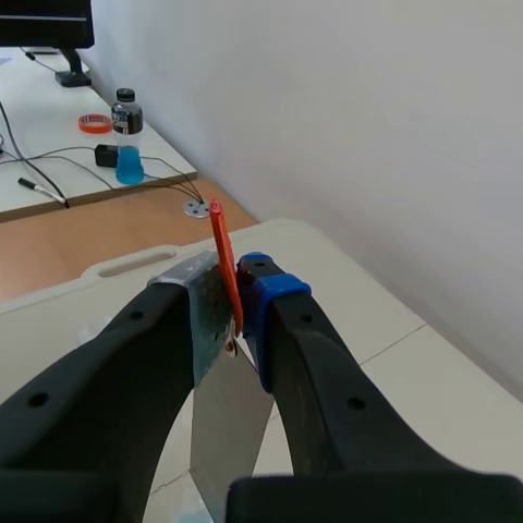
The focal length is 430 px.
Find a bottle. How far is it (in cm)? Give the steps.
Location: (128, 113)
Endpoints: (125, 88), (132, 184)
Span in the image = √((132 - 125)² + (184 - 88)²) = 96 px
Physical span ≈ 22.7 cm
Distance from the camera = focal length × physical span / span in the image = 430 × 22.7 / 96 = 101.7 cm
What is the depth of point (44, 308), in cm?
47.5
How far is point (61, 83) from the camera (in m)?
1.43
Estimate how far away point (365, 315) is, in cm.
55.2
